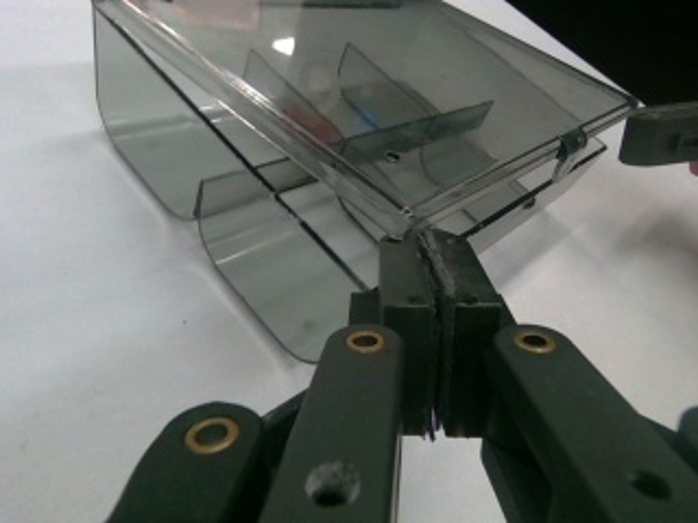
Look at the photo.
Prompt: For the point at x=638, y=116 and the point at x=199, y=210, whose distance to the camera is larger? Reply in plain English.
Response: The point at x=638, y=116 is further.

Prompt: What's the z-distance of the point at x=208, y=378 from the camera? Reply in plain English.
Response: Its depth is about 12.8cm.

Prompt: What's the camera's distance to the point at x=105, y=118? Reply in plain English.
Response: Close to 16.5cm.

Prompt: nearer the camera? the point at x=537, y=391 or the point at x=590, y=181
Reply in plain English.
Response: The point at x=537, y=391 is the nearer one.

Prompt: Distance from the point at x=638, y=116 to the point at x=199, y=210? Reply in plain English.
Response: About 19.2cm, straight-line.

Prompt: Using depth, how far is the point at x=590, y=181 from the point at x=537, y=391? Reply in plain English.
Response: Around 28.1cm, point to point.

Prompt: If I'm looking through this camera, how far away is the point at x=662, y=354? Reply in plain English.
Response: It's about 20.8cm away.

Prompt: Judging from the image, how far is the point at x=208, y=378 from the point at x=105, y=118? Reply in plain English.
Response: The distance is about 9.9cm.

